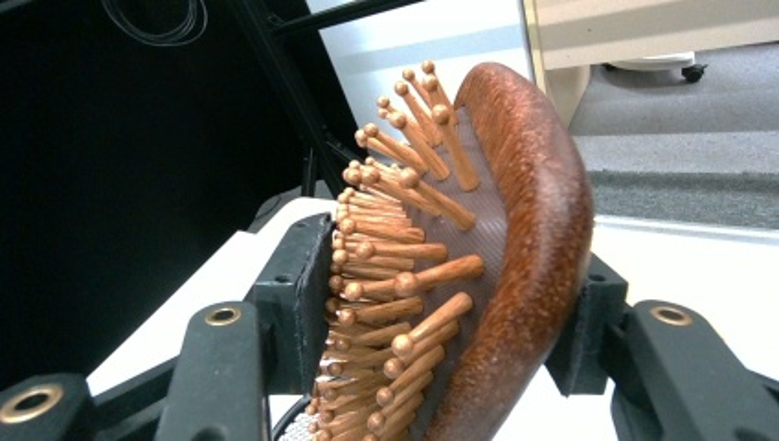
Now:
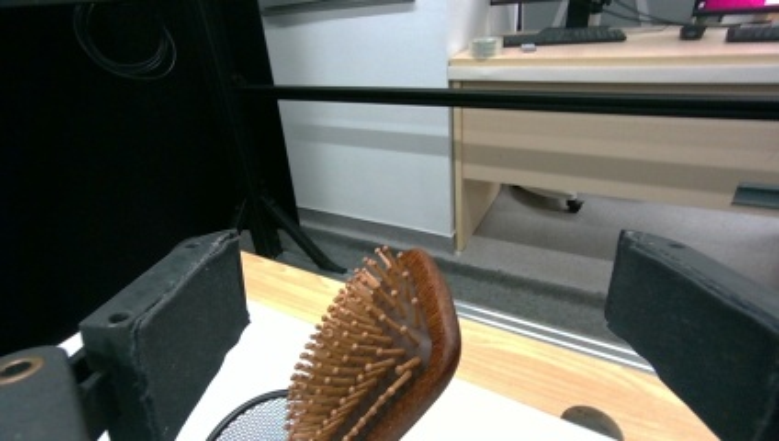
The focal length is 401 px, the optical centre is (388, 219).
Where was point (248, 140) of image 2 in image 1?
[300, 85]
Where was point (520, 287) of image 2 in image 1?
[635, 184]
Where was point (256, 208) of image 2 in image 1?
[325, 155]
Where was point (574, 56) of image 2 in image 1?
out of view
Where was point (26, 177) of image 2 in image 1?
[110, 168]
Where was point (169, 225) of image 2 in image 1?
[248, 189]
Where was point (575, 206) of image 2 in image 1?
[695, 74]
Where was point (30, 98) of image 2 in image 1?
[89, 91]
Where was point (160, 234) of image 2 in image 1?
[242, 199]
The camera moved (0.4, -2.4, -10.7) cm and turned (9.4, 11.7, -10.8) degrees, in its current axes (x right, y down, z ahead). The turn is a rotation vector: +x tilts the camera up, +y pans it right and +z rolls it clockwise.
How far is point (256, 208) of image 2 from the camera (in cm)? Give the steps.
In image 1: (325, 155)
Lens distortion: small
Without the rotation = (325, 155) rotated by (-9.4, -11.7, 10.8) degrees = (247, 201)
Parallax in x = 247 - 256 = -9 px, too small to triangulate
Depth ~ 152.6 cm
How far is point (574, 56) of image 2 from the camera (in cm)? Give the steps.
In image 1: out of view, so can't triangulate
Depth ~ 113.5 cm
